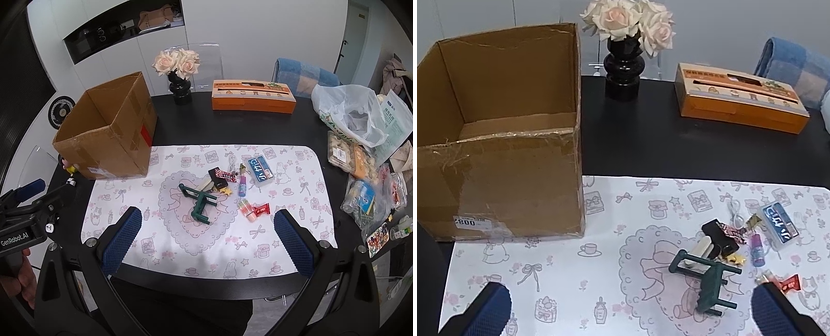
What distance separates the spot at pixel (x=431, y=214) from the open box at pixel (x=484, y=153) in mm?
165
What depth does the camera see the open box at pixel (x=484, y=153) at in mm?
266
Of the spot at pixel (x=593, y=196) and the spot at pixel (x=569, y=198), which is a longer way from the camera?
spot at pixel (x=593, y=196)
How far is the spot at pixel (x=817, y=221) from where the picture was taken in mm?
488
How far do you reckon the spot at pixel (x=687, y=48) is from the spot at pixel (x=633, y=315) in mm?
1356
